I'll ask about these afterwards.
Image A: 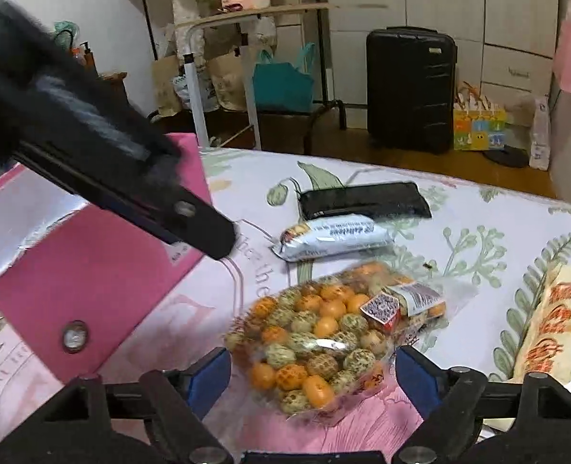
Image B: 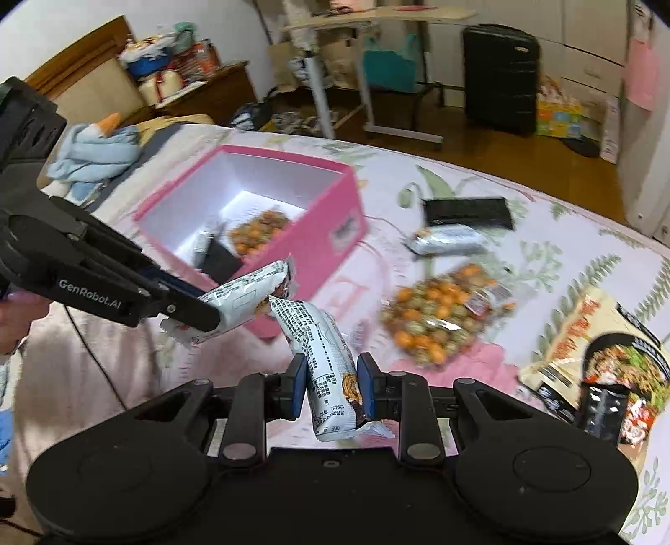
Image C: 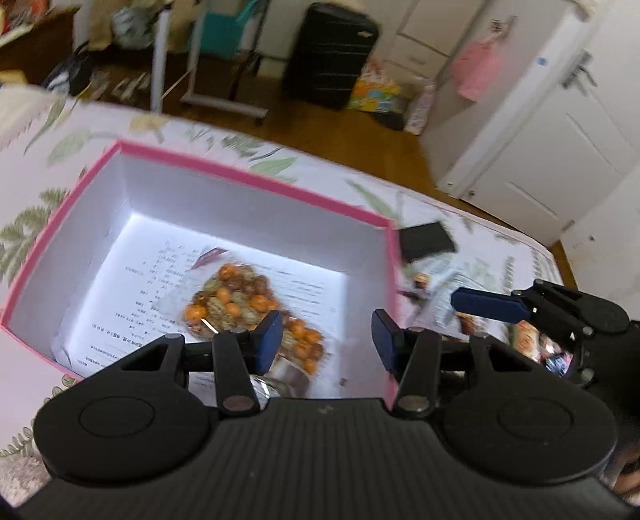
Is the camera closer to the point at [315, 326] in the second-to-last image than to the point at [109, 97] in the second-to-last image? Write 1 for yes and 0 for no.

1

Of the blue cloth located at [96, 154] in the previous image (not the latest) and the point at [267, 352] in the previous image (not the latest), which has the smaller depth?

The point at [267, 352] in the previous image (not the latest).

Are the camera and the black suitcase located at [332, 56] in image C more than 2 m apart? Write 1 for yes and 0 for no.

0

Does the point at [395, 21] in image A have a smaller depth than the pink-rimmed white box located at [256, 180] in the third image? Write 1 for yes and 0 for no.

0

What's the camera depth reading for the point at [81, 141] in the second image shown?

Roughly 0.722 m.

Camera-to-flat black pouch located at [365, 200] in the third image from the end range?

Roughly 0.335 m.

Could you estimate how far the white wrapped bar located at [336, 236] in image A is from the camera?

Roughly 0.277 m.

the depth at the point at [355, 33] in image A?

Roughly 1.419 m.

